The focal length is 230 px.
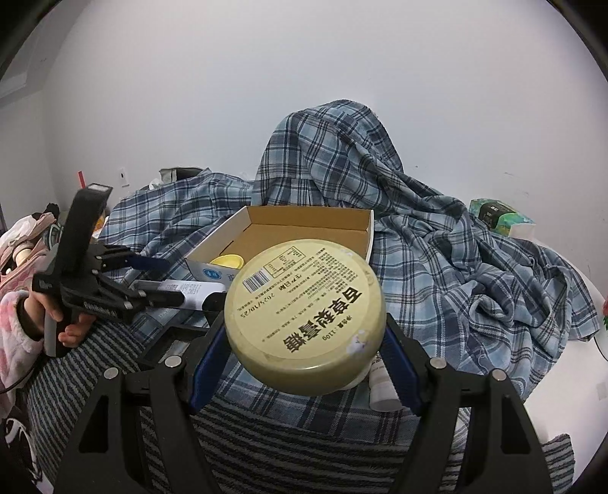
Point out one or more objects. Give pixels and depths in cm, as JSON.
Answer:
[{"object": "round tin", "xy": [304, 319], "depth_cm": 8.8}, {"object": "striped mat", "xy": [265, 436], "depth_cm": 12.7}, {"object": "tissue pack", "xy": [501, 220], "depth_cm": 31.0}]

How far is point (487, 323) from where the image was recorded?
17.8 centimetres

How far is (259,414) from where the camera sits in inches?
6.08

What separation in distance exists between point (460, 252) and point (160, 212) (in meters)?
0.563

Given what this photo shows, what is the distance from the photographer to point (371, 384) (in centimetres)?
15.0

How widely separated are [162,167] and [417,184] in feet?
2.697

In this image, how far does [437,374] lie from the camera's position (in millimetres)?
64

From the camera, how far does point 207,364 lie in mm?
79

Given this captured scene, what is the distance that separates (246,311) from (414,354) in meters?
0.071

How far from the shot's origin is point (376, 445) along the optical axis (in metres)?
0.110

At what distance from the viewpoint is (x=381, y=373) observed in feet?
0.489

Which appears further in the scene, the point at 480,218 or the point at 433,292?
the point at 480,218

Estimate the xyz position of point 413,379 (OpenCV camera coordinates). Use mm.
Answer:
(39, 44, 67)

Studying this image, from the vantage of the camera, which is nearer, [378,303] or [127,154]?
[378,303]

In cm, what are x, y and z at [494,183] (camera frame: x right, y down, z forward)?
(46.1, -16.9, 40.3)

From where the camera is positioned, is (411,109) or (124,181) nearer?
(411,109)

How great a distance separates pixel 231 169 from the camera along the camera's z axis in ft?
2.061

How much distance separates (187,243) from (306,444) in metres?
0.364
